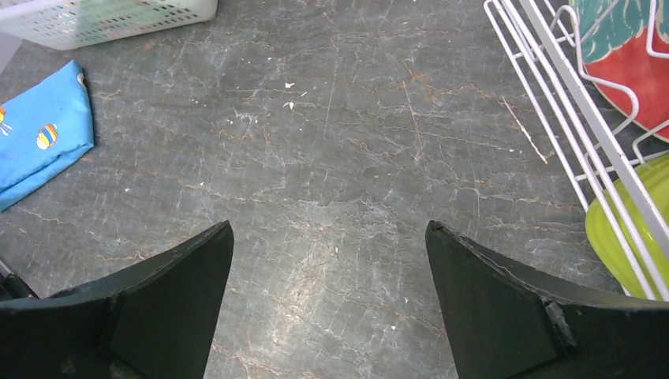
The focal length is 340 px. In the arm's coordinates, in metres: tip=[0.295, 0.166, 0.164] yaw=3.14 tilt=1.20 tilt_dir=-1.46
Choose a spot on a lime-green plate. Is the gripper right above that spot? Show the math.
Lime-green plate: pixel (653, 170)
Where the gripper would land: (383, 260)
Error right in the picture ≈ 0.174 m
Error up in the picture ≈ 0.042 m
Picture right, in the arm's axes = (cos(yaw), sin(yaw)) = (cos(3.14), sin(3.14)) = (-1.000, 0.002)
Picture up, in the arm's axes = (-sin(yaw), cos(yaw)) = (-0.002, -1.000)
Move = error right × picture right + error up × picture up = 0.174 × (-1.000, 0.002) + 0.042 × (-0.002, -1.000) = (-0.174, -0.042) m
Goal = tip + move = (0.295, 0.166) + (-0.174, -0.042) = (0.121, 0.124) m
Length of the move = √((-0.174)² + (-0.042)²) = 0.179 m
Lined up (within 0.02 m)? 0.179 ≥ 0.02, so no
